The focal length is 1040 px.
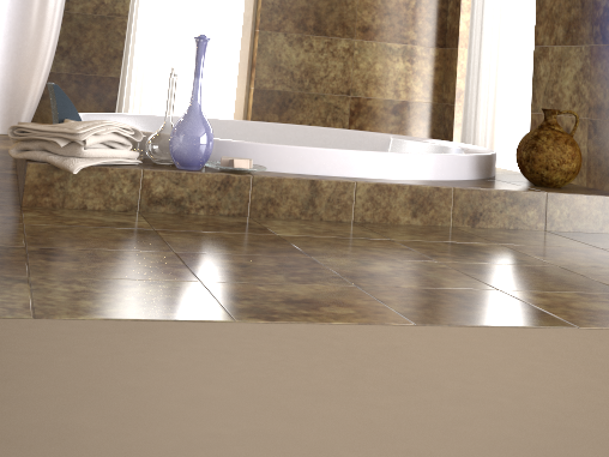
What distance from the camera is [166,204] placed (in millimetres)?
3205

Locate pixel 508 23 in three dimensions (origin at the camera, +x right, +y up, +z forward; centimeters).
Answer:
(131, 126, 656)

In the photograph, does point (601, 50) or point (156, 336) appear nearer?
point (156, 336)

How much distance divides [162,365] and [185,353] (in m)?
0.08

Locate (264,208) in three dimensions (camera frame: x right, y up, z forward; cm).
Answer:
(-12, 6, 329)

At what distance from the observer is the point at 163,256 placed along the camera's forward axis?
8.16 feet

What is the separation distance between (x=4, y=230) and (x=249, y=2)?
4.11 m

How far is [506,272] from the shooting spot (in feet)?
8.72

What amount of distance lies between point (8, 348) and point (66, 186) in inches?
60.3

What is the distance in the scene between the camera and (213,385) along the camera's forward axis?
1.54 meters

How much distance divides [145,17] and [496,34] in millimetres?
2097

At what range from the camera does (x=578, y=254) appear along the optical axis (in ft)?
10.1

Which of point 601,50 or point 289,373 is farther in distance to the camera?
point 601,50

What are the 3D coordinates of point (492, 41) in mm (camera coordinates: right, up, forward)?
(1102, 1053, 6045)

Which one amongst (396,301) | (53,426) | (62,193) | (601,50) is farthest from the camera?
(601,50)

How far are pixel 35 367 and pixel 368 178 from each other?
207 centimetres

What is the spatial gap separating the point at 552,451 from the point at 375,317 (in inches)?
26.8

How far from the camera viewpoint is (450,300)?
7.41ft

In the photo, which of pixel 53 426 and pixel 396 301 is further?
pixel 396 301

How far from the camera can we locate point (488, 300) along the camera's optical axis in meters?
2.29

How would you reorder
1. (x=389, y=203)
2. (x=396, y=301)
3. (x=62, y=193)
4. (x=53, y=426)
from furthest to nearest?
(x=389, y=203)
(x=62, y=193)
(x=396, y=301)
(x=53, y=426)

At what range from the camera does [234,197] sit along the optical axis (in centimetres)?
326

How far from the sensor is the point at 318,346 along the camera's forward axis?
1802 millimetres
